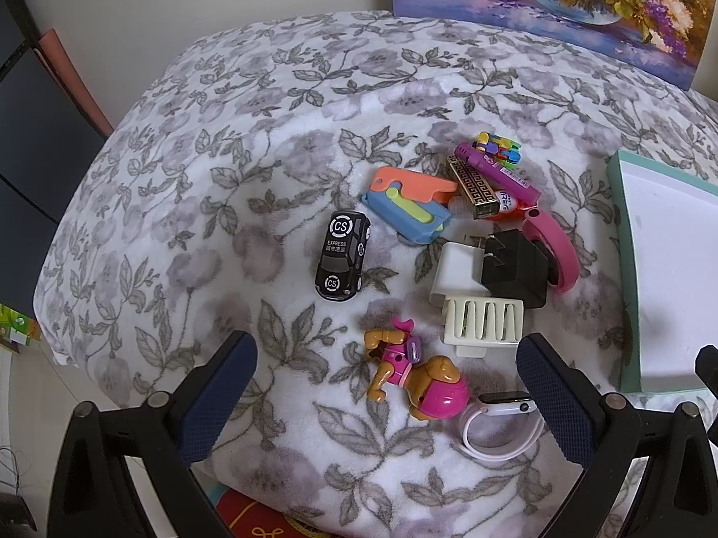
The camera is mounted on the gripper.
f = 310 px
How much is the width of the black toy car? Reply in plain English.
To grasp the black toy car, the gripper must open about 3.1 centimetres.
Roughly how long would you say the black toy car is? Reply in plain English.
Physically, the black toy car is about 6.7 centimetres in length.
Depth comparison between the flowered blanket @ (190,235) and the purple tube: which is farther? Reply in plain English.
From the camera's viewpoint, the farther of the flowered blanket and the purple tube is the flowered blanket.
